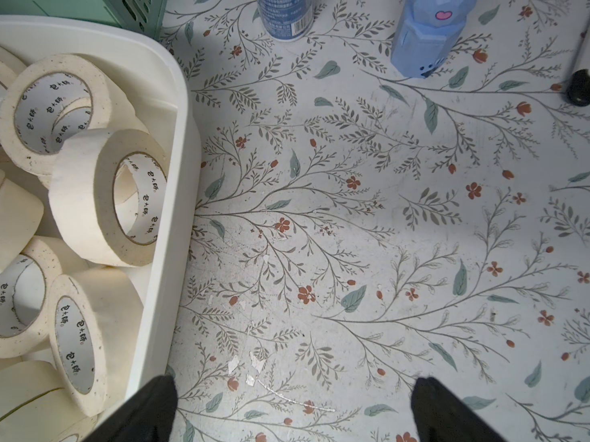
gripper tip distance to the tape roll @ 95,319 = 18.9 cm
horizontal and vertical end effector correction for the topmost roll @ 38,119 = Left by 26.0 cm and up by 6.5 cm
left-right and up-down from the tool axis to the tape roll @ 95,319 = Left by 15.4 cm and down by 5.6 cm
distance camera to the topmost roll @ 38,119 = 27.1 cm
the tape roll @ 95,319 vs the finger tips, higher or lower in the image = Higher
